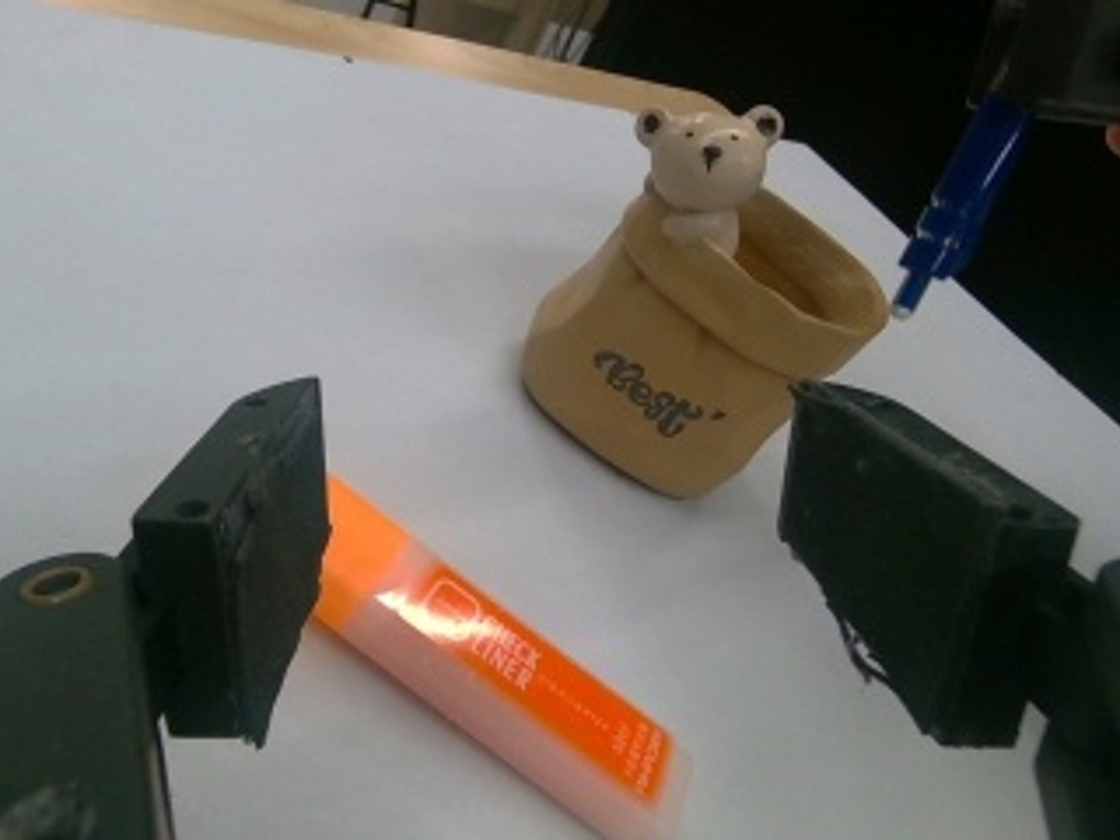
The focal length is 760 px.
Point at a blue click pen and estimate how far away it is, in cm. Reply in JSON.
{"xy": [950, 222], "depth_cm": 17.9}
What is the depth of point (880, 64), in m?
1.13
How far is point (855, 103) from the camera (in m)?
1.16
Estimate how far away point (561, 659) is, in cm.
16.7
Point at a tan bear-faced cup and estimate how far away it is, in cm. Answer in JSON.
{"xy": [719, 306], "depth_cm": 19.6}
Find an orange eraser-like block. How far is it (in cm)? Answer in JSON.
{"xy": [519, 694], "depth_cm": 15.7}
